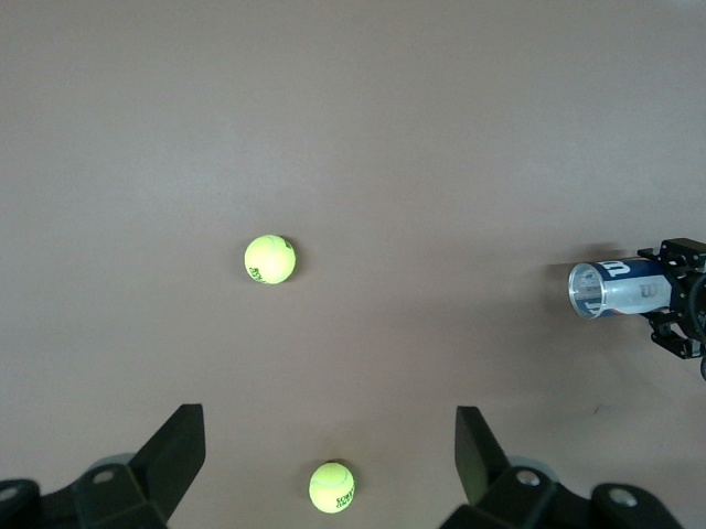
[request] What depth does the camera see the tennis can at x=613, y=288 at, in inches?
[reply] Around 19.8in
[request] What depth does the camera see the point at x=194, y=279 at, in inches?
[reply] Around 24.8in
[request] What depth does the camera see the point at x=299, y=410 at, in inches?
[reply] Around 26.0in
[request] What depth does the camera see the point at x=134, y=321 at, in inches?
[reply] Around 25.2in
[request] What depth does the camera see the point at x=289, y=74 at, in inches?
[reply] Around 23.0in
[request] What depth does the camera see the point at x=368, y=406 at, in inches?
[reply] Around 25.9in
